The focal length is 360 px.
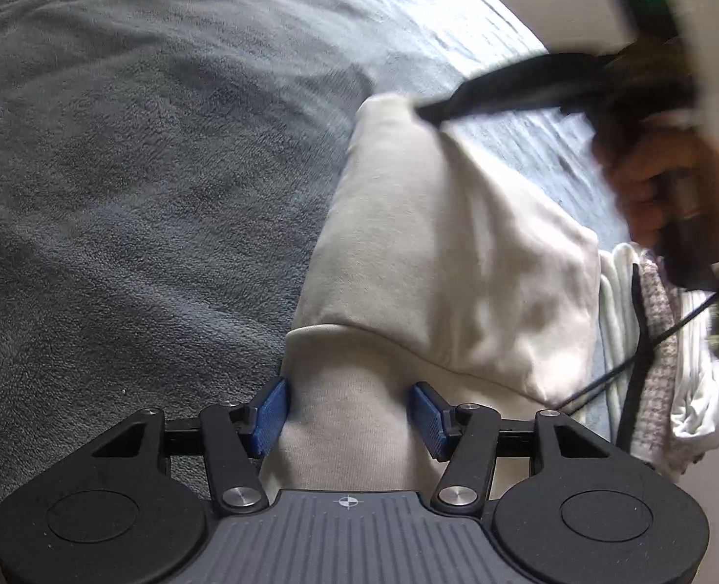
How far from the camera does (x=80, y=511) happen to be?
0.151 ft

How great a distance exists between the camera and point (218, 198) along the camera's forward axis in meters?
0.218

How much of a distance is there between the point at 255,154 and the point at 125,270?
12.1 cm

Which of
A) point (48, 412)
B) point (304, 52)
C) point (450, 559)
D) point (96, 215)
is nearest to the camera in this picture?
point (450, 559)

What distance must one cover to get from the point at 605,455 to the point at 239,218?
0.735ft

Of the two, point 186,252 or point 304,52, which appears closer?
point 186,252

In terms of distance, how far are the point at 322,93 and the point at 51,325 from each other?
271 millimetres

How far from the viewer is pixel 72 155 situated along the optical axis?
16.5 centimetres

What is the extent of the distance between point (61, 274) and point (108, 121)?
0.355ft

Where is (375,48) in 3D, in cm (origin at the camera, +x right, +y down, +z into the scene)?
(2.0, -27.2, 34.6)

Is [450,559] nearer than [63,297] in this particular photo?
Yes

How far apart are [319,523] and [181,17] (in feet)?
1.184

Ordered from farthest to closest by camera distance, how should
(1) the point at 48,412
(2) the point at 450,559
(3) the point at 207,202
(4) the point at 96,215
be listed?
(3) the point at 207,202 → (4) the point at 96,215 → (1) the point at 48,412 → (2) the point at 450,559

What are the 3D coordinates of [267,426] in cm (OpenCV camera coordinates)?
(-3.0, 4.4, 11.3)

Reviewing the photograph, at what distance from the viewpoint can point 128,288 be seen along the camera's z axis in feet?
0.570

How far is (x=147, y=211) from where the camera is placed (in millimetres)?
190

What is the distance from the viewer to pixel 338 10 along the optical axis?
0.340m

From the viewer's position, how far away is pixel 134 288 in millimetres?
176

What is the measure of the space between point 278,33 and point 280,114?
4.26 inches

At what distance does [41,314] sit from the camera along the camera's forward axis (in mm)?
142

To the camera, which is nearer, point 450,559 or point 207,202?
point 450,559

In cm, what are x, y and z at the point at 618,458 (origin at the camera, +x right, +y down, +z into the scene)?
(6.3, 4.0, 6.6)

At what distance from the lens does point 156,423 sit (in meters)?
0.087
